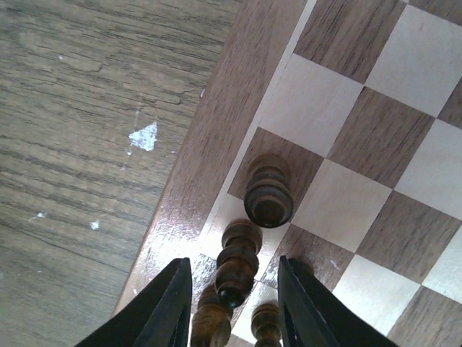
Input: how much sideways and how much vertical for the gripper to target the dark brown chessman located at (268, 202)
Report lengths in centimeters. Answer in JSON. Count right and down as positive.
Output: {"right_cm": 0.8, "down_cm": -3.5}
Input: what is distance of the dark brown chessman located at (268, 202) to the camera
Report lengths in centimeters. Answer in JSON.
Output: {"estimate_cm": 7.1}
